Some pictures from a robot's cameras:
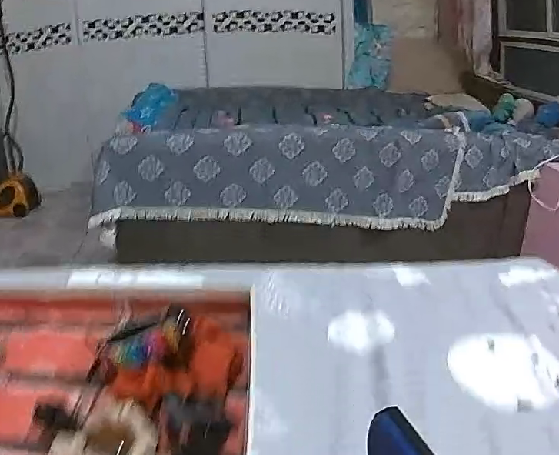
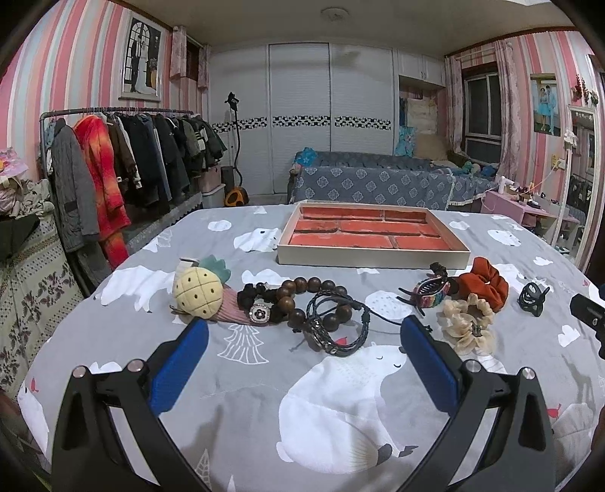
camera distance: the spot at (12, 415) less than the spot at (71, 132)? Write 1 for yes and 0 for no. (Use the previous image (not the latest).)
1
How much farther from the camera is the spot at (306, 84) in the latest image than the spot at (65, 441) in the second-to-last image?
8.6 feet
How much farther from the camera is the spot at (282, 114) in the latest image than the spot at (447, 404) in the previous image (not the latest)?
9.2 feet
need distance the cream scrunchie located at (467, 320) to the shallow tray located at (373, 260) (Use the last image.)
0.6 feet
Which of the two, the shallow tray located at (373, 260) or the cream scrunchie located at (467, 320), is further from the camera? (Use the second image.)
The shallow tray
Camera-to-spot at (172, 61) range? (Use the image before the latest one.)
10.7 feet
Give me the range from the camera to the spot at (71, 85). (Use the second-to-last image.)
10.3 feet
